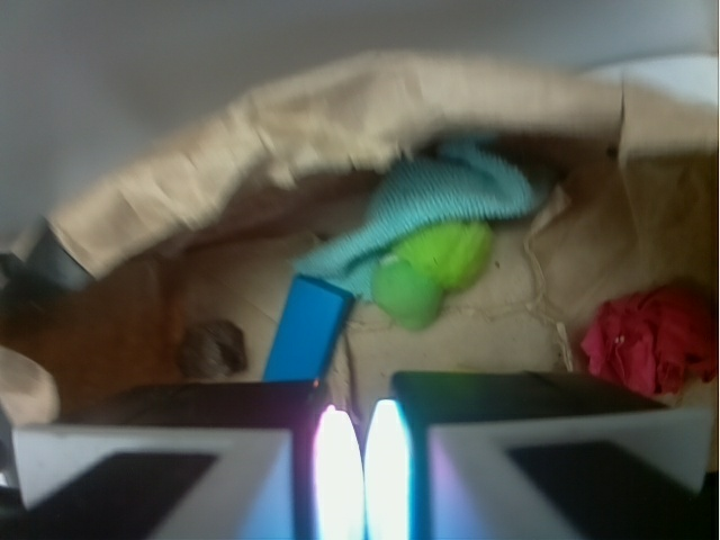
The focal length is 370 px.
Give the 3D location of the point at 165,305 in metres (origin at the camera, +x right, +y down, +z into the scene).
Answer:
(-0.127, 0.022, 0.262)

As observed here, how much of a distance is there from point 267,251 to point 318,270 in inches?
2.56

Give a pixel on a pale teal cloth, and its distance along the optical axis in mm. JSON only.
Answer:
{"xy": [450, 203], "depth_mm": 165}

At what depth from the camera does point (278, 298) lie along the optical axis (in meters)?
0.248

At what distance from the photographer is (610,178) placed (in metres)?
0.199

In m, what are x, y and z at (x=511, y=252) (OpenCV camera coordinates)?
(0.101, -0.013, 0.219)

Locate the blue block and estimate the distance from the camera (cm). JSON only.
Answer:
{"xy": [306, 330], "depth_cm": 23.4}

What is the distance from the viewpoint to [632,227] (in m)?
0.198

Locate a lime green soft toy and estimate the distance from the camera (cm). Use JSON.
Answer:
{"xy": [433, 270], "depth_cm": 18.8}

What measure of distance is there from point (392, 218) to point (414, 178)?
0.83 inches

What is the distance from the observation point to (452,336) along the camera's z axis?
0.225 m

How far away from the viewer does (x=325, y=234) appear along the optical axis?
0.242 m

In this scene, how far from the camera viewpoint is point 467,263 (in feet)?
0.612

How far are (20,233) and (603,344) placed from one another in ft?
1.487

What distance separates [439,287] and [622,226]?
0.369ft

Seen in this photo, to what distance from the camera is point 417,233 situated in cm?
18.3

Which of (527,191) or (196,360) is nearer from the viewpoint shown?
(527,191)

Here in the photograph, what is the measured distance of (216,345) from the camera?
0.251m
